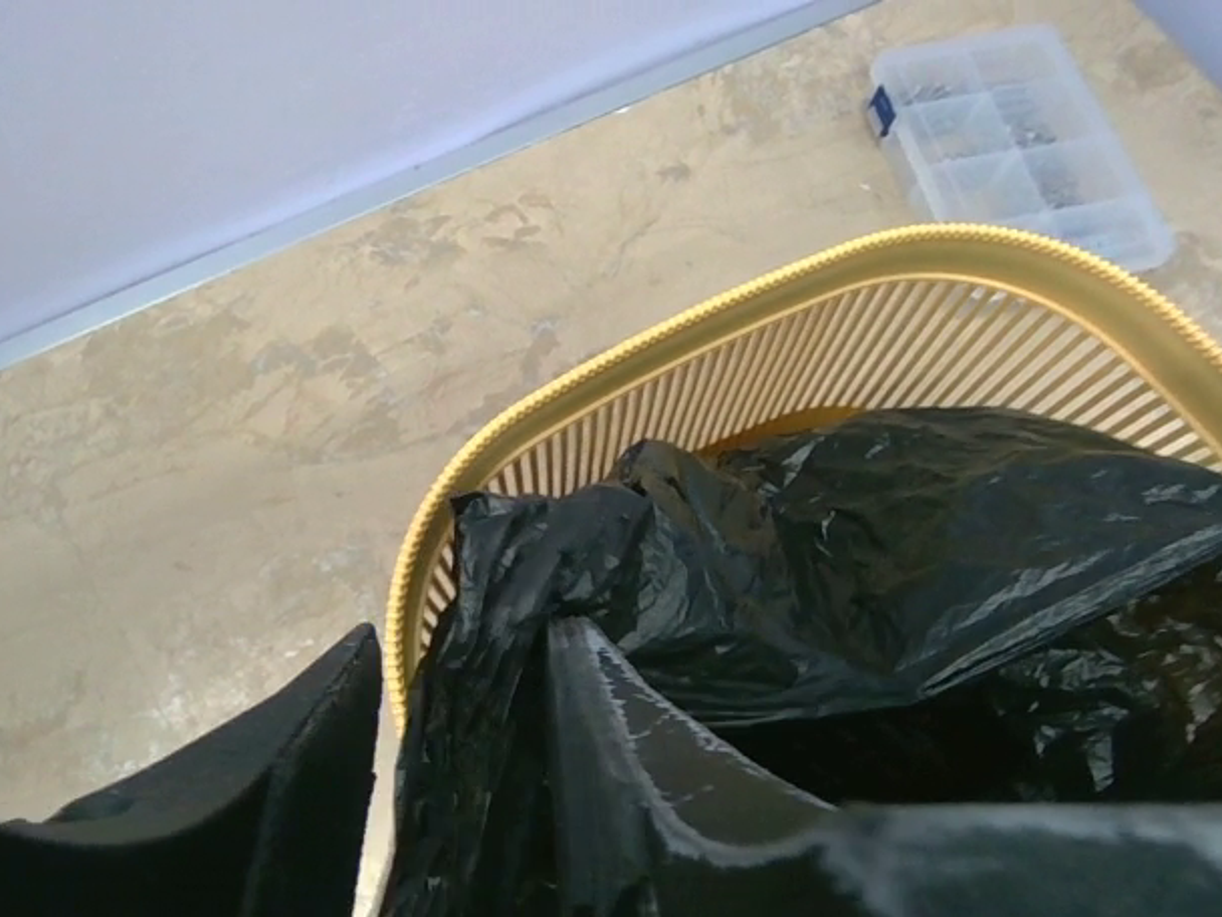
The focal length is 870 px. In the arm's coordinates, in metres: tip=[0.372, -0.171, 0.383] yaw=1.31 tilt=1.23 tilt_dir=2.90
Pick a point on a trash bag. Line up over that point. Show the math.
Trash bag: at (901, 588)
Spot straight below the gripper: (483, 655)
Offset right in the image ≈ 0.089 m
Offset up in the image ≈ 0.018 m
Image right, in the arm's axes = (cos(yaw), sin(yaw)) = (cos(1.31), sin(1.31)) = (0.258, 0.966)
Image up, in the arm's axes = (-sin(yaw), cos(yaw)) = (-0.966, 0.258)
Move = offset right × image right + offset up × image up = 0.089 × (0.258, 0.966) + 0.018 × (-0.966, 0.258) = (0.006, 0.091) m
New position = tip + move = (0.372, -0.171) + (0.006, 0.091) = (0.378, -0.080) m
Length of the move = √(0.006² + 0.091²) = 0.091 m
Lined up before the move (within 0.02 m)? 0.091 ≥ 0.02, so no
